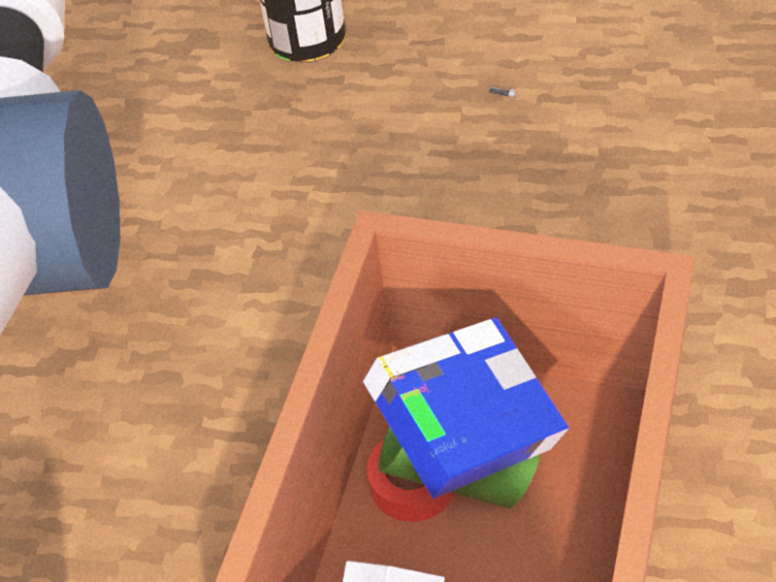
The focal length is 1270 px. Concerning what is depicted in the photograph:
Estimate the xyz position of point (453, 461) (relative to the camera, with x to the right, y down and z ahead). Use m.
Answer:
(0.034, 0.088, 0.656)

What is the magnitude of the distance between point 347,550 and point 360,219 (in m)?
0.198

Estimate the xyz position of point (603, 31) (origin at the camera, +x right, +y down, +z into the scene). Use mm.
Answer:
(178, -214, 1049)

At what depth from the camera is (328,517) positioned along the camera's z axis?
0.754m

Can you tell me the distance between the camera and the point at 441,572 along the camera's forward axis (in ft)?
2.430

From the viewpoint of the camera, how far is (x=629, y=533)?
0.616m

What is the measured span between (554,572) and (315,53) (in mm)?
499

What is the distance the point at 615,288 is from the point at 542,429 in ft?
0.352

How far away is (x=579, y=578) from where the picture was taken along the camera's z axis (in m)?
0.731

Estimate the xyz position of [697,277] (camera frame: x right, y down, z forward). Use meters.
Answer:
(0.212, -0.009, 0.871)

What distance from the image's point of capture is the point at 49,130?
0.616m

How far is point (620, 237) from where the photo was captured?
2.956 feet

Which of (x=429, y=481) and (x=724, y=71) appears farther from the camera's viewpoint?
(x=724, y=71)

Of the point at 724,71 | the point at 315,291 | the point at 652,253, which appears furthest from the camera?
the point at 724,71

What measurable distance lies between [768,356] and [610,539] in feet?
0.571

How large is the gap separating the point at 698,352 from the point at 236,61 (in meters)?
0.467

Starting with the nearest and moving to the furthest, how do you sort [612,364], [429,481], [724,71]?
[429,481] → [612,364] → [724,71]

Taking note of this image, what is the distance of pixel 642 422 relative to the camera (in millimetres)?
657

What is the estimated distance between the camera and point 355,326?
2.460 ft

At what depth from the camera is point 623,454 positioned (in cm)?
78.2

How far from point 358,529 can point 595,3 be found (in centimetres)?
53.1

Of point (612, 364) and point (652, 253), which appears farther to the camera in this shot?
point (612, 364)

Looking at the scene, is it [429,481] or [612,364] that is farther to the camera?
[612,364]
